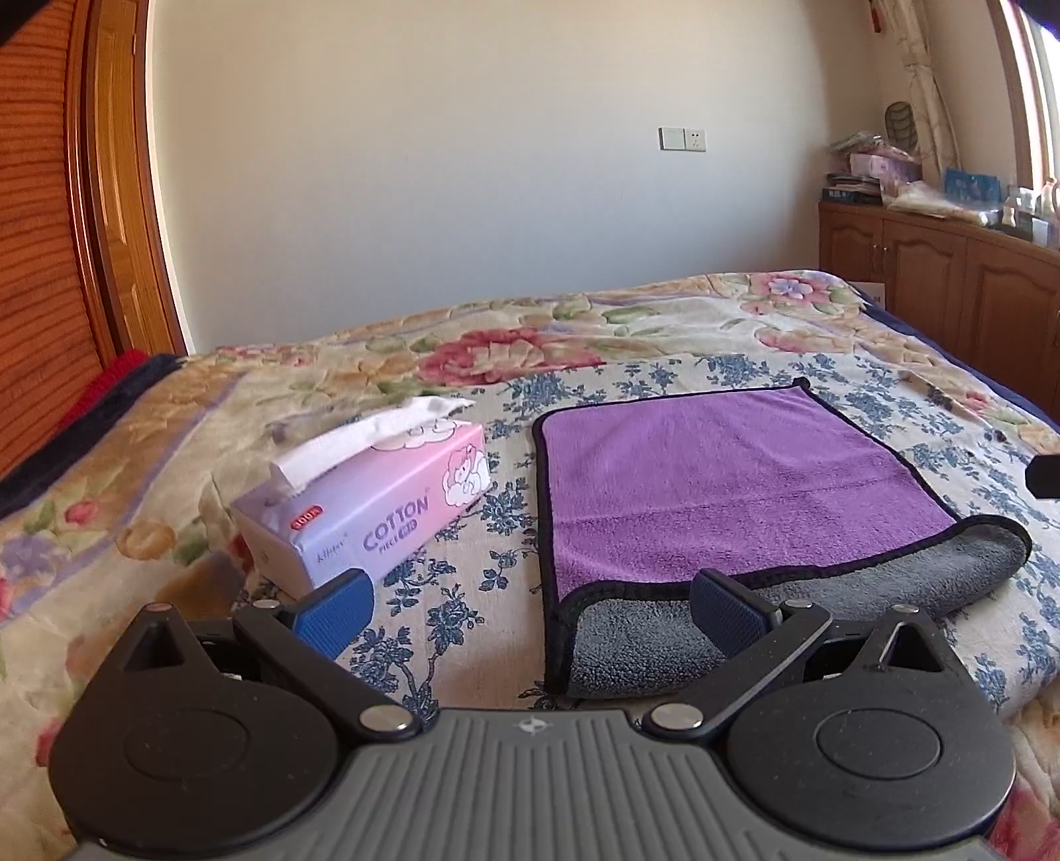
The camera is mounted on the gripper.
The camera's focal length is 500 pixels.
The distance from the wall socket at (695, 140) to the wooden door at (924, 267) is 34.7 in.
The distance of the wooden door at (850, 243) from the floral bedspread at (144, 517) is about 79.7 in.
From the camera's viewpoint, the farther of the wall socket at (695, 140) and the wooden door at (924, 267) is the wall socket.
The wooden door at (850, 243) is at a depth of 54.9 in.
